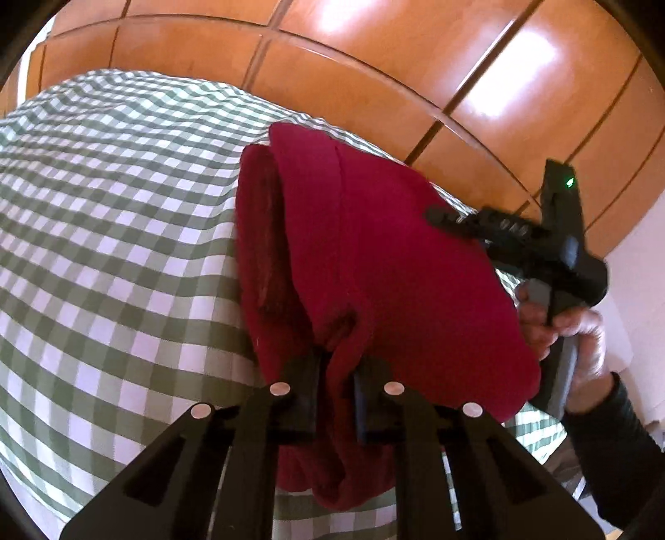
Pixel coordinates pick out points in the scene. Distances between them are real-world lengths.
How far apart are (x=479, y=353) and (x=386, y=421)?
77 millimetres

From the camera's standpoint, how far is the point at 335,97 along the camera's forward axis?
420 mm

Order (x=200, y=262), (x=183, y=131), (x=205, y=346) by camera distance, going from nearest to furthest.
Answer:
(x=205, y=346), (x=200, y=262), (x=183, y=131)

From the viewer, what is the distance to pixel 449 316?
12.1 centimetres

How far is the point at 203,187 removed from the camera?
0.20m

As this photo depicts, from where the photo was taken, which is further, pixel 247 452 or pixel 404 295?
pixel 404 295

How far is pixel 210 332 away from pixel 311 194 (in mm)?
89

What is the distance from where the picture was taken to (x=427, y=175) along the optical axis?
0.55 m

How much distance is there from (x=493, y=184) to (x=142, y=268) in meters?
0.73

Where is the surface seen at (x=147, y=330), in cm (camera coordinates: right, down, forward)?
(-10.0, 2.9, 11.1)

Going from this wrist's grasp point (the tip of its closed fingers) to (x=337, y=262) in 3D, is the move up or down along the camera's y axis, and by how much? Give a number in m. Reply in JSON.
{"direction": "up", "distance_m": 0.041}

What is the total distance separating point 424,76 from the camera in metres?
0.37

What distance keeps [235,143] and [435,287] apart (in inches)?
10.37

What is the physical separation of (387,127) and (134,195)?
489 mm

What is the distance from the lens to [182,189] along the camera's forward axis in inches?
7.25

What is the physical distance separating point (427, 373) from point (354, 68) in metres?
0.52

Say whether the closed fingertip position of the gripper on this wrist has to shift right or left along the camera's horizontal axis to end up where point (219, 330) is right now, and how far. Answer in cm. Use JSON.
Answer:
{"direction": "left", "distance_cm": 6.1}

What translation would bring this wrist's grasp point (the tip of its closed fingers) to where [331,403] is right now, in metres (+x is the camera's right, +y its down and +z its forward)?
(0.000, 0.012, -0.044)

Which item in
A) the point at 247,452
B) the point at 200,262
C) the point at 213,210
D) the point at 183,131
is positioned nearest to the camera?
the point at 247,452

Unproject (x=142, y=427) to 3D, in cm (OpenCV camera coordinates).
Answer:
(-9.0, 7.1, 8.1)

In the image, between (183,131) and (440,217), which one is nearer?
(440,217)

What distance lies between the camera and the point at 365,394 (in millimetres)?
75

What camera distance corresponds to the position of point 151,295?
0.408 feet

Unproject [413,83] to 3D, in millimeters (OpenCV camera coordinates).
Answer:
(162, -387, 383)

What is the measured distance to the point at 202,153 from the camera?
0.725 feet

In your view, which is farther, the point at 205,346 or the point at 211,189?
the point at 211,189

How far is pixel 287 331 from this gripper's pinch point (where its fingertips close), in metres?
0.03
